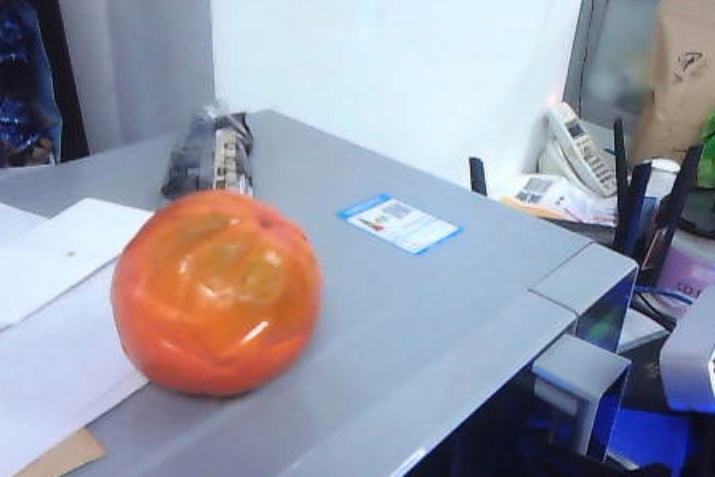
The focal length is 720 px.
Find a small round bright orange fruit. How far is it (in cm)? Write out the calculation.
Position in the image: (215, 295)
Opposite edges: (112, 292), (319, 292)
Size in pixels = 319 - 112 = 207 px
True size: about 7.3 cm
Distance from the camera = focal length * true size / size in pixels = 720 * 7.3 / 207 = 25.4 cm
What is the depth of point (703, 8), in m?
0.99
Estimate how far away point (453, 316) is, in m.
0.34
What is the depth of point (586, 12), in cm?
115.1
